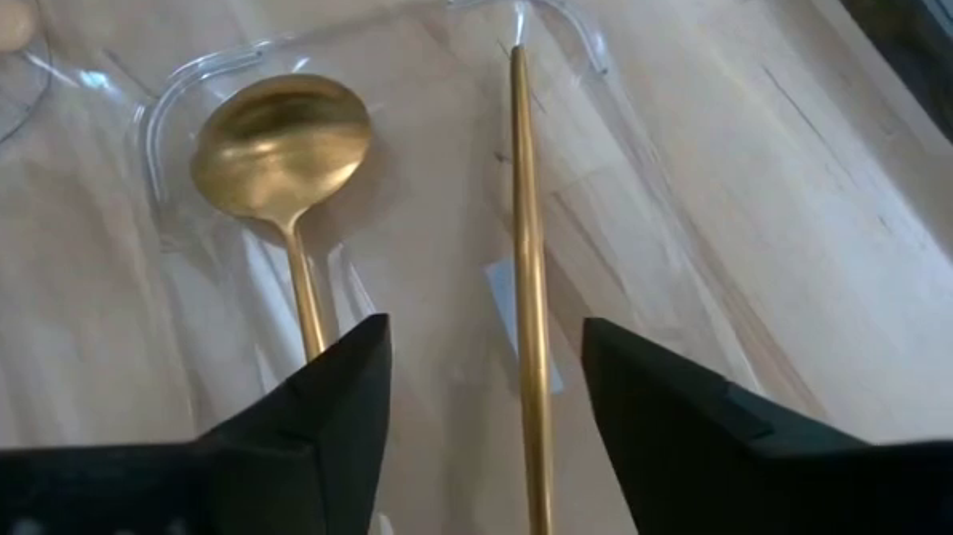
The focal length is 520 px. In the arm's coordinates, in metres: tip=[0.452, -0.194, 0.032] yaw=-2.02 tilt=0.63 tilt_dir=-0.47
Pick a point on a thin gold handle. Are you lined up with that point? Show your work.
Thin gold handle: pixel (307, 309)
Where the gripper would land if lowered vertically: (489, 345)
Gap right in the picture ~ -0.049 m
Gap up in the picture ~ 0.010 m
Picture right, in the arm's axes = (cos(yaw), sin(yaw)) = (cos(-2.02), sin(-2.02)) = (-0.434, -0.901)
Picture up, in the arm's axes = (-sin(yaw), cos(yaw)) = (0.901, -0.434)
Move = gap right * picture right + gap up * picture up = -0.049 * (-0.434, -0.901) + 0.010 * (0.901, -0.434) = (0.030, 0.040) m
New position = tip + move = (0.452, -0.194) + (0.030, 0.040) = (0.482, -0.154) m
Distance to move = sqrt(0.030**2 + 0.040**2) = 0.050 m
Lined up (within 0.02 m)? 0.050 >= 0.02, so no
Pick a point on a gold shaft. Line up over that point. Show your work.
Gold shaft: pixel (531, 301)
Where the gripper would land if lowered vertically: (489, 345)
Gap right in the picture ~ 0.012 m
Gap up in the picture ~ 0.012 m
Picture right, in the arm's axes = (cos(yaw), sin(yaw)) = (cos(-2.02), sin(-2.02)) = (-0.434, -0.901)
Picture up, in the arm's axes = (-sin(yaw), cos(yaw)) = (0.901, -0.434)
Move = gap right * picture right + gap up * picture up = 0.012 * (-0.434, -0.901) + 0.012 * (0.901, -0.434) = (0.006, -0.016) m
New position = tip + move = (0.452, -0.194) + (0.006, -0.016) = (0.458, -0.210) m
Distance to move = sqrt(0.006**2 + (-0.016)**2) = 0.017 m
Lined up to begin with (within 0.02 m)? 0.017 < 0.02, so yes
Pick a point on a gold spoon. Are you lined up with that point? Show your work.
Gold spoon: pixel (283, 146)
Where the gripper would land if lowered vertically: (489, 345)
Gap right in the picture ~ -0.056 m
Gap up in the picture ~ 0.053 m
Picture right, in the arm's axes = (cos(yaw), sin(yaw)) = (cos(-2.02), sin(-2.02)) = (-0.434, -0.901)
Picture up, in the arm's axes = (-sin(yaw), cos(yaw)) = (0.901, -0.434)
Move = gap right * picture right + gap up * picture up = -0.056 * (-0.434, -0.901) + 0.053 * (0.901, -0.434) = (0.072, 0.027) m
New position = tip + move = (0.452, -0.194) + (0.072, 0.027) = (0.524, -0.167) m
Distance to move = sqrt(0.072**2 + 0.027**2) = 0.077 m
Lined up (within 0.02 m)? 0.077 >= 0.02, so no
